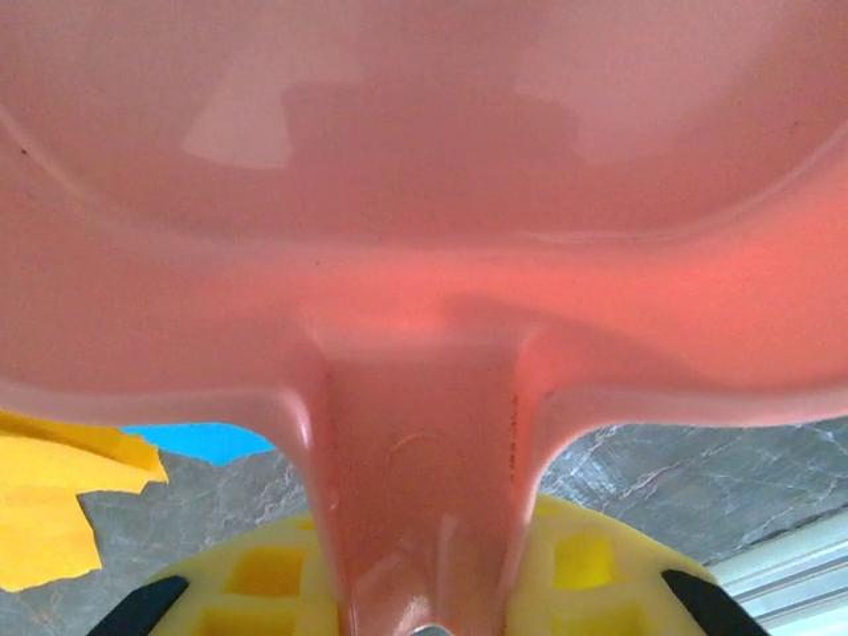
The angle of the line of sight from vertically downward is 41°.
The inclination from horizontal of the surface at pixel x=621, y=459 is 0°.
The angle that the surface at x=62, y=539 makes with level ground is 10°.
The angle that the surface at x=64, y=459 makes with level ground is 11°.
